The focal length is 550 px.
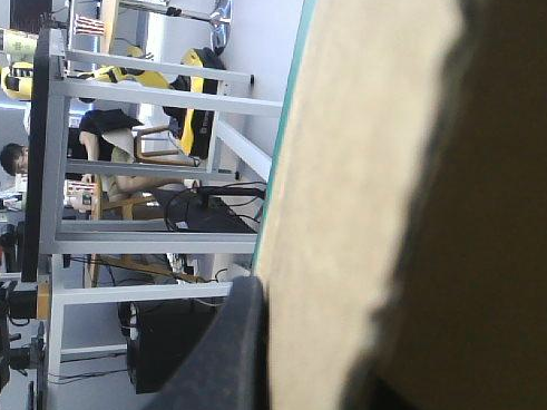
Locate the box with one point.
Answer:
(359, 155)

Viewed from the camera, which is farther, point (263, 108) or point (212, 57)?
point (212, 57)

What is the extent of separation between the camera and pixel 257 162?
7.636ft

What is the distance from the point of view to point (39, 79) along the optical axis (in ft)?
5.25

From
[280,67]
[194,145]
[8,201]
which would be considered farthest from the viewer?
[194,145]

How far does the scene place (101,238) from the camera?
1.96m

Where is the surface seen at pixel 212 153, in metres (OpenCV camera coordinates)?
(-0.317, -0.268, 2.824)

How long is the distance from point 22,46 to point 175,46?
191.2 centimetres

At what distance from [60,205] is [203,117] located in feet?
4.24

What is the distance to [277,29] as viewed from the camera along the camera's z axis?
2.37 meters

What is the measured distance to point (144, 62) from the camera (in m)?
2.50

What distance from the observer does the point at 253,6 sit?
264.4cm

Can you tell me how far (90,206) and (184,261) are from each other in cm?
89.1

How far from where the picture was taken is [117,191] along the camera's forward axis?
2947mm

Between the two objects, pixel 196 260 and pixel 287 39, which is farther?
pixel 196 260

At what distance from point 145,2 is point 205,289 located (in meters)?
1.84

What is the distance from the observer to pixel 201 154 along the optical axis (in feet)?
10.10

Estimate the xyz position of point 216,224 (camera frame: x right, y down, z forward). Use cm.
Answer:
(-24.4, 8.3, 236.5)
